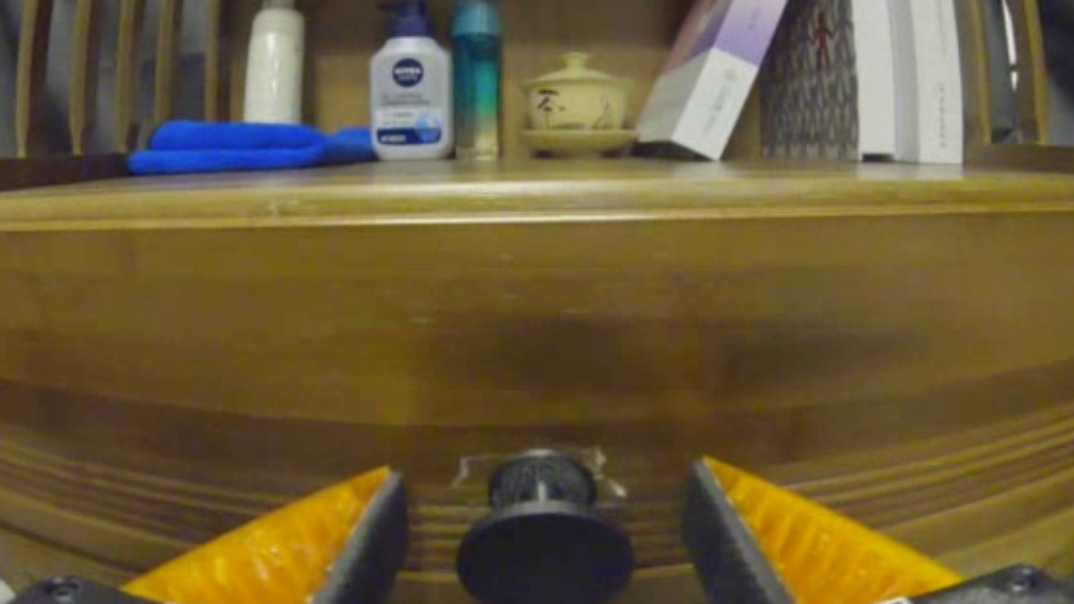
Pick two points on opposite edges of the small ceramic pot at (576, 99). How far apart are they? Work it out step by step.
Real span ≈ 9.0 cm
Edge pixels: (524, 90), (630, 90)
Apparent span = 630 − 524 = 106 px
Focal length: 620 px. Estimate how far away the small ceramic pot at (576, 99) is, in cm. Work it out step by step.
Distance = focal length × real span ÷ apparent span = 620 × 9.0 ÷ 106 = 52.6 cm
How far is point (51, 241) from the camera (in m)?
0.150
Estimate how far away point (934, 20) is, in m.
0.328
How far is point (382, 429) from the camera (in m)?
0.159
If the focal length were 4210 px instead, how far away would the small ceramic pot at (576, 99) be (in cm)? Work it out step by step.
Distance = focal length × real span ÷ apparent span = 4210 × 9.0 ÷ 106 = 357.5 cm
